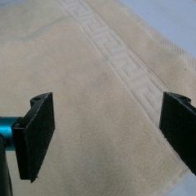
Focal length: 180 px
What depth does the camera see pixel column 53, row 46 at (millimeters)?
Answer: Roughly 251 mm from the viewpoint.
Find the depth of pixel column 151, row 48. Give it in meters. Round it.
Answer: That's 0.25 m.
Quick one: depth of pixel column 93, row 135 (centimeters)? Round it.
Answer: Roughly 18 cm.
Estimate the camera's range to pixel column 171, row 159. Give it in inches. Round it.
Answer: 7 in.
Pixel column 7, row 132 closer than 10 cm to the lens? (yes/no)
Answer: yes
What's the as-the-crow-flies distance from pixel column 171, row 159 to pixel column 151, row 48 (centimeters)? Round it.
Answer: That's roughly 15 cm.
